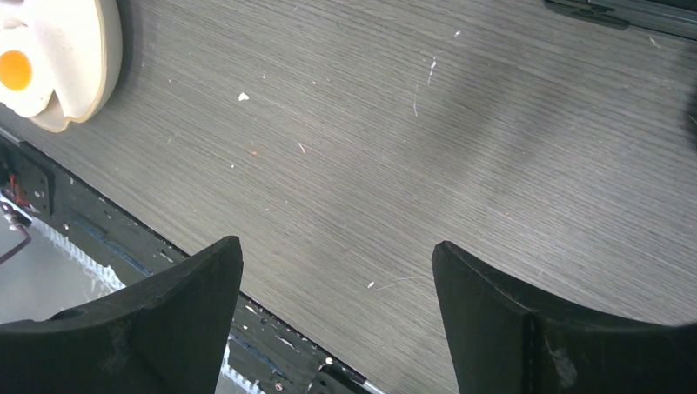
Work out how far the surface at (x=552, y=354) is from the camera's viewpoint.
=> 6.5 centimeters
Range to the surface at (x=136, y=331)?
=> 7.2 centimeters
Which of the surface at (x=112, y=36) or the surface at (x=472, y=340) is the shorter distance from the camera?
=> the surface at (x=472, y=340)
What distance separates the surface at (x=298, y=137) from the camera?
=> 29.5 centimeters
Does the surface at (x=245, y=230) sit beyond the 56 centimeters mark from the camera?
=> no
From the surface at (x=112, y=36), how far is the surface at (x=472, y=340)?
=> 36.0 centimeters
